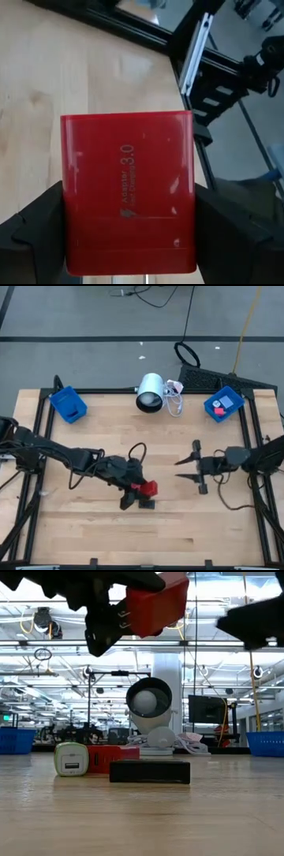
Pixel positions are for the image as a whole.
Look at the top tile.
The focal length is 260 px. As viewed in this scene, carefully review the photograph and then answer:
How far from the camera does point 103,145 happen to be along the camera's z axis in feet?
0.272

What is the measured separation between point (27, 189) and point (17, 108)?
0.339ft

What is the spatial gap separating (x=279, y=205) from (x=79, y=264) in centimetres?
65.5

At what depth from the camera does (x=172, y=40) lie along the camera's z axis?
53.0 cm

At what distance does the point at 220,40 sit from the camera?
3.022 metres

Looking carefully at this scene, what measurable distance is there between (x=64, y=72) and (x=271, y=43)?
47.3cm

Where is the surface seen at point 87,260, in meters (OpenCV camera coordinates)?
(-0.018, 0.039, 0.082)

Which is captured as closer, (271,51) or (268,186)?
(271,51)

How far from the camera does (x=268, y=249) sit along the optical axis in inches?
2.38

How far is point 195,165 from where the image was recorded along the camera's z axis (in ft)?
1.304

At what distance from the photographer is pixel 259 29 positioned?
13.135ft

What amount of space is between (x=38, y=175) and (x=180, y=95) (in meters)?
0.314

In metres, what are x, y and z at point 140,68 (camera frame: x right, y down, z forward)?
(-0.004, -0.132, 0.469)

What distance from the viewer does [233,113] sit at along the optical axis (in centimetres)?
186.4

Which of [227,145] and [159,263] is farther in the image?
[227,145]

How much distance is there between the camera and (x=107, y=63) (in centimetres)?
42.7

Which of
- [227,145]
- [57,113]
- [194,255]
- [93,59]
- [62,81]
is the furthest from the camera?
[227,145]
